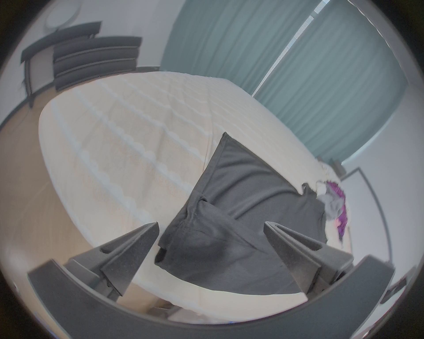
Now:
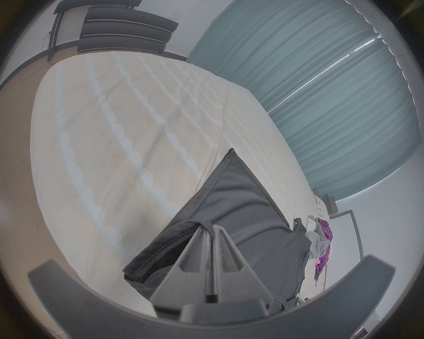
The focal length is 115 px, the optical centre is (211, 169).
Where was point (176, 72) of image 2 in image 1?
[157, 82]
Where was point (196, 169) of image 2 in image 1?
[199, 154]
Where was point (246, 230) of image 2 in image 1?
[255, 195]
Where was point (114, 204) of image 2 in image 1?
[141, 192]
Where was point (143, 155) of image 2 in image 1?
[154, 152]
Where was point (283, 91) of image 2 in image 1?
[260, 71]
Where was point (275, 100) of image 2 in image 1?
[256, 81]
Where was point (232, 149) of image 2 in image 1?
[225, 133]
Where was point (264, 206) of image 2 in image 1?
[267, 175]
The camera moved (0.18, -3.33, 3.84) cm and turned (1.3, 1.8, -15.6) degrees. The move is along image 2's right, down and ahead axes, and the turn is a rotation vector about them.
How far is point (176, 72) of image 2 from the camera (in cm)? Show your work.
Match in image 1: (157, 82)
Lens distortion: too large to triangulate
Depth by eye ≈ 30.5 cm
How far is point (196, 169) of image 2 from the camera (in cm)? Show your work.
Match in image 1: (199, 154)
Lens distortion: small
Without the rotation = (199, 154) rotated by (-1.3, -1.8, 15.6) degrees = (200, 153)
Parallax in y = 153 - 169 = -16 px
Pixels from centre = 153 - 169 = -16 px
Depth = (focal length × move down - pixels from centre × move ahead) / parallax = (115 × (-3.33) - (-16) × 3.84) / (-16) = (-382.95 - (-61.44)) / (-16) = -321.51 / (-16) = 20.1 cm
